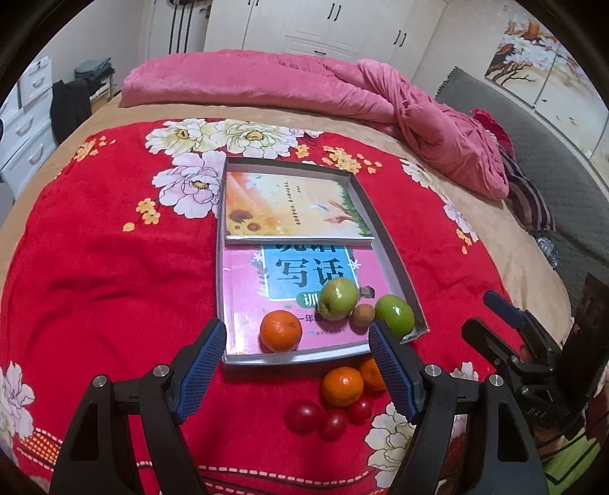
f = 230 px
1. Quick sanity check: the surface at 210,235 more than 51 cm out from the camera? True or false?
false
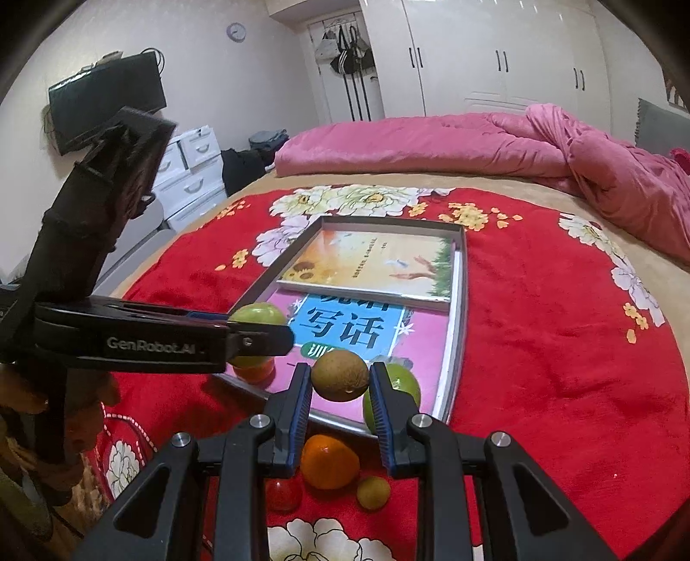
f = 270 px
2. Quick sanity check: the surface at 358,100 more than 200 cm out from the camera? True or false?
true
